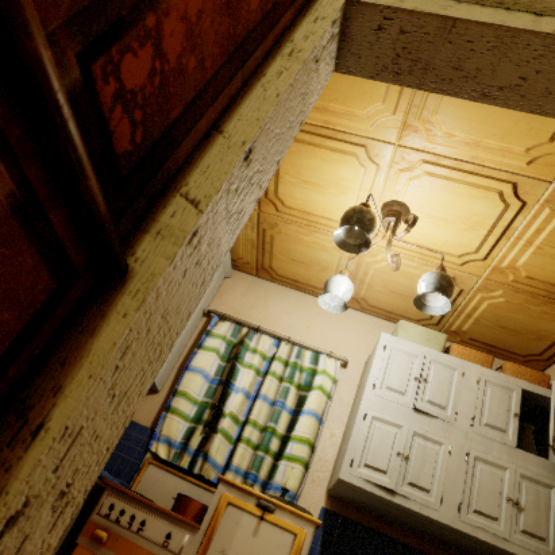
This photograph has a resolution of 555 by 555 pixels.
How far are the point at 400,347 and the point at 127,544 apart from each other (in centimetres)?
216

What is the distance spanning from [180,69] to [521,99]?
1.16m

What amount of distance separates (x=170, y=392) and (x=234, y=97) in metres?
2.74

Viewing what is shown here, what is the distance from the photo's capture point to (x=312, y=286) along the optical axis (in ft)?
12.8

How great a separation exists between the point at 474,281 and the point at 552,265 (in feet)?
1.54

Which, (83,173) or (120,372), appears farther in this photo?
(120,372)

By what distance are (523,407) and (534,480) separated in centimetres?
65

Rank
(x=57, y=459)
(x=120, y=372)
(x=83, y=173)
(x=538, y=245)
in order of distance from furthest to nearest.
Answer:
(x=538, y=245) → (x=120, y=372) → (x=57, y=459) → (x=83, y=173)

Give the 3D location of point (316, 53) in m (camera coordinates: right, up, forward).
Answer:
(0.10, 0.62, 1.28)

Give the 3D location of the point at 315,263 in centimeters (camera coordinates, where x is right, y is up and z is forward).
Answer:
(30, 9, 365)

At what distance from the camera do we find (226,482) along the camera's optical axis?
2364mm

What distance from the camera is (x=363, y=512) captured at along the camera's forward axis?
291cm

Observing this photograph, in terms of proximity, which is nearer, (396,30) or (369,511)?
(396,30)

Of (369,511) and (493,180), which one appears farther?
(369,511)

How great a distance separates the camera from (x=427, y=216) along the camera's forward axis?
2.92 m

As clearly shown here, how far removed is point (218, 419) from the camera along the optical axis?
3.10m

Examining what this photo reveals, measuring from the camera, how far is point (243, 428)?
3.12 metres

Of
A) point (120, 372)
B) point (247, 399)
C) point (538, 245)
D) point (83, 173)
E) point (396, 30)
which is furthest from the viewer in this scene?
point (247, 399)

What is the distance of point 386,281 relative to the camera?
3.51 metres

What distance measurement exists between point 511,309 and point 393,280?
83cm

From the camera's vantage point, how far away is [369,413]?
2.84 m

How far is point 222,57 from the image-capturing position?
3.02 ft

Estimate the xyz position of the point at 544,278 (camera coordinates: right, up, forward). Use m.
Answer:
(1.71, -0.03, 2.97)
